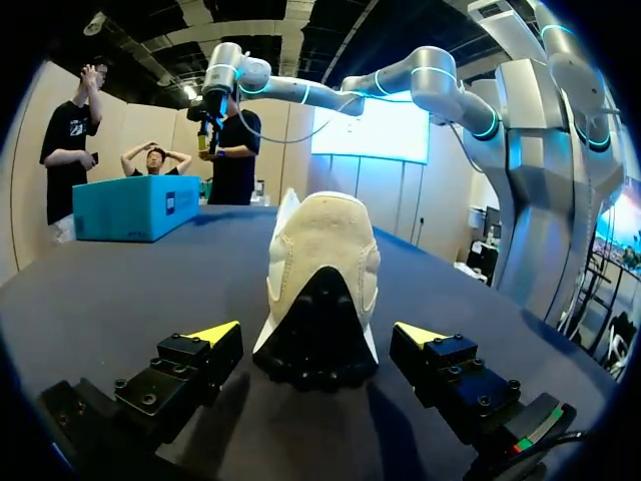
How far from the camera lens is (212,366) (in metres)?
0.069

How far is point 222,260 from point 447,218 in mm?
2805

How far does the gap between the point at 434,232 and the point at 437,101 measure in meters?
2.424

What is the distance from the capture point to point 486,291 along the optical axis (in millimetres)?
285

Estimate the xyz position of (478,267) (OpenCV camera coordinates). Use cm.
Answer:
(191.3, 26.2, 200.9)

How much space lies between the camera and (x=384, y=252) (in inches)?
18.20

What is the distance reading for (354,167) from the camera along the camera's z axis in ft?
7.221

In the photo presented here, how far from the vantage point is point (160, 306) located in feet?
0.565

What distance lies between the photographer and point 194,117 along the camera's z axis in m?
0.436

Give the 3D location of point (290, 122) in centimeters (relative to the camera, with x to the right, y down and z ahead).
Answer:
(-30.3, -132.9, 201.4)

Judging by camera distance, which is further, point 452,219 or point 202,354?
point 452,219

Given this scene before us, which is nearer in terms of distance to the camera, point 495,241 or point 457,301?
point 457,301

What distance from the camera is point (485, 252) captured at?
191.0 cm

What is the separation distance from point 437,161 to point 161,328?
2841 mm

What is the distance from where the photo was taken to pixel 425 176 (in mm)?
2254

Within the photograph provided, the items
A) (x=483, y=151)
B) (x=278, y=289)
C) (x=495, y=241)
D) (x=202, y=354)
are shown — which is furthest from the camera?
(x=495, y=241)

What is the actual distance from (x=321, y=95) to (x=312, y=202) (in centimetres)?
73.1

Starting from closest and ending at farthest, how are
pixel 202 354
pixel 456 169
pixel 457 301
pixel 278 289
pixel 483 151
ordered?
pixel 202 354 < pixel 278 289 < pixel 457 301 < pixel 483 151 < pixel 456 169

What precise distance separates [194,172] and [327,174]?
63.46 inches

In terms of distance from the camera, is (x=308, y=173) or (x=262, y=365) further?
(x=308, y=173)

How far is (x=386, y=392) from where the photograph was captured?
118 millimetres

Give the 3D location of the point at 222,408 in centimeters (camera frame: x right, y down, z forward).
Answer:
(-5.9, 10.0, 9.1)

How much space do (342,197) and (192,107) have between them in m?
0.598
